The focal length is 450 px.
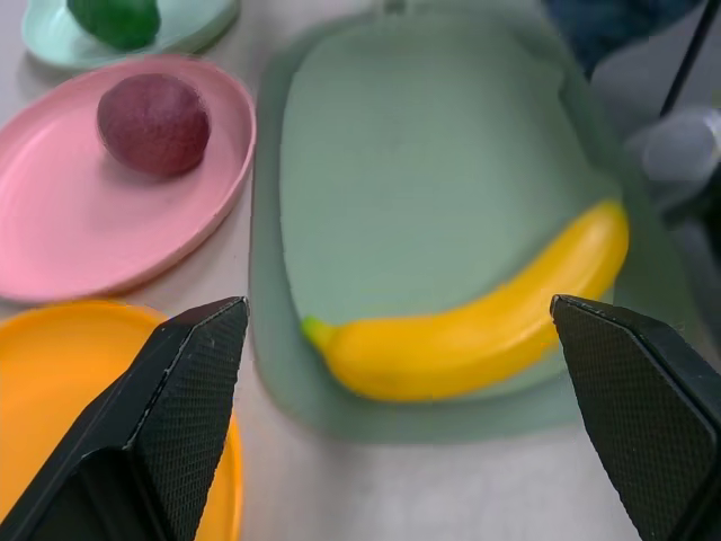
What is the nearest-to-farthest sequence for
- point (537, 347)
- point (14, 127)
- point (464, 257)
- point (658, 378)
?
point (658, 378) → point (537, 347) → point (464, 257) → point (14, 127)

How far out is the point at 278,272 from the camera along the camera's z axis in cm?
23.5

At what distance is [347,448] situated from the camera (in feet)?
0.62

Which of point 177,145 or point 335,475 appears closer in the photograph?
point 335,475

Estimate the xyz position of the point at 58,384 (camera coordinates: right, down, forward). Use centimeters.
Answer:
(-14.8, 5.5, 21.5)

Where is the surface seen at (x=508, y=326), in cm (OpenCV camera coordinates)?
(5.7, 2.1, 17.2)

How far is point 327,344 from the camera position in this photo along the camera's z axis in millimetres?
194

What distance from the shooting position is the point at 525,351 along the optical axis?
172 millimetres

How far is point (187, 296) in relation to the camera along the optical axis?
0.24 metres

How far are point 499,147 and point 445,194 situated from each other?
46mm

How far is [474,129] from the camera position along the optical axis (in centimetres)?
26.4

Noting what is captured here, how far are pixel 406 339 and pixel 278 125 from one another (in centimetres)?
18.2

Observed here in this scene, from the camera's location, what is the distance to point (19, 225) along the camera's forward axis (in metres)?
0.27

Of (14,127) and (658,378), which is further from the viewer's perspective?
(14,127)

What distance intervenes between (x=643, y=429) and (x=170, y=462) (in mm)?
72

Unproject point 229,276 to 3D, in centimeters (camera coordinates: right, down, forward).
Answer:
(-7.1, 0.2, 24.1)

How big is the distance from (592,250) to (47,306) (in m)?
0.26

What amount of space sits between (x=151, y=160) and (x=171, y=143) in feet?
0.05

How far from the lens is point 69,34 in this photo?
1.238 ft

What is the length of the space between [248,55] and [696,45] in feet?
3.55

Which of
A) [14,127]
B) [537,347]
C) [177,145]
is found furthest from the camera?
[14,127]

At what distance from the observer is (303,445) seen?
7.58 inches

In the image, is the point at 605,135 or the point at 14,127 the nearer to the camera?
the point at 605,135
